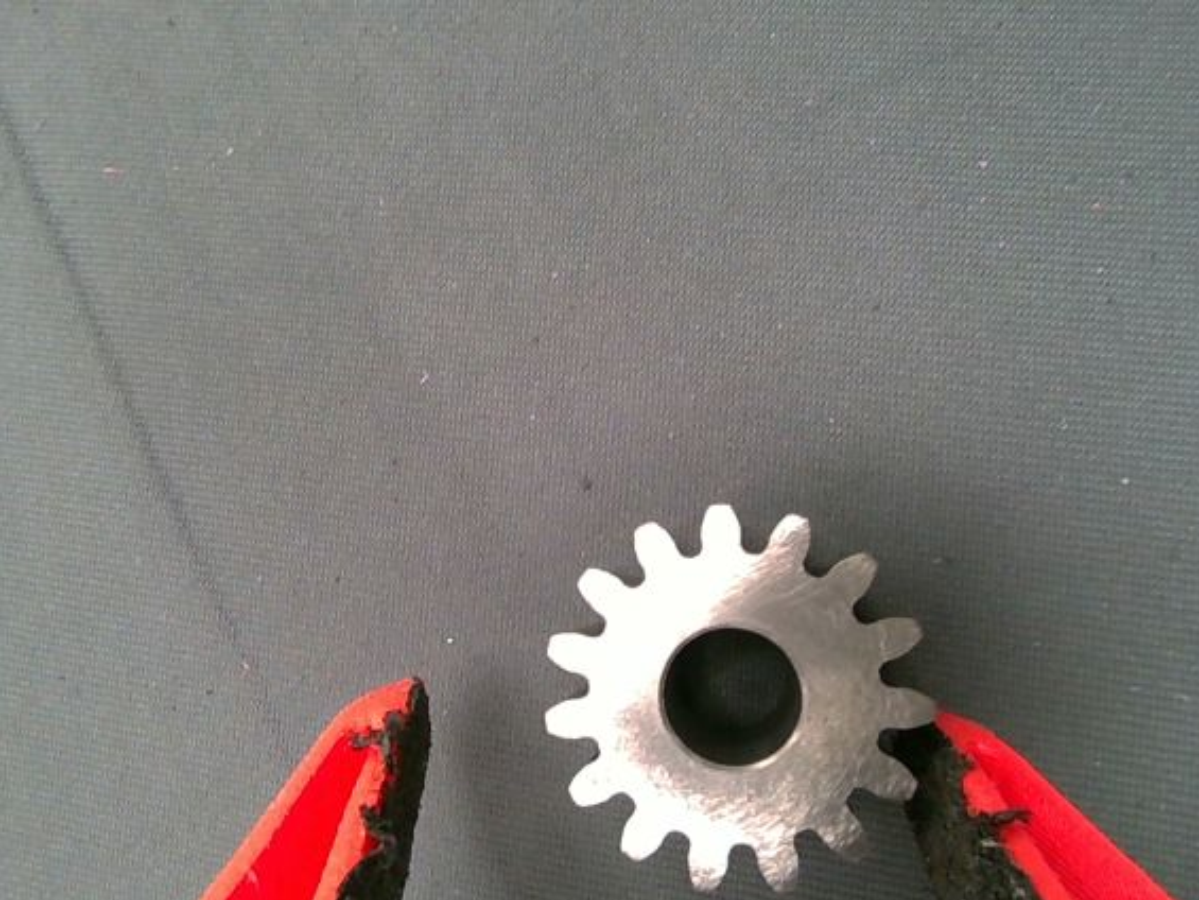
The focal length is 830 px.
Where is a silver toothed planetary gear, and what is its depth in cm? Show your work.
Location: (711, 797)
Endpoints: (587, 694), (933, 702)
Span in pixels = √((933 − 587)² + (702 − 694)²) = 346 px
True span ≈ 3.6 cm
Distance = focal length × true span / span in pixels = 830 × 3.6 / 346 = 8.6 cm
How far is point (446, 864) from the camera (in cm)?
11.7
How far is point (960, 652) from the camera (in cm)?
10.8
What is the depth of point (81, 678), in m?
0.13
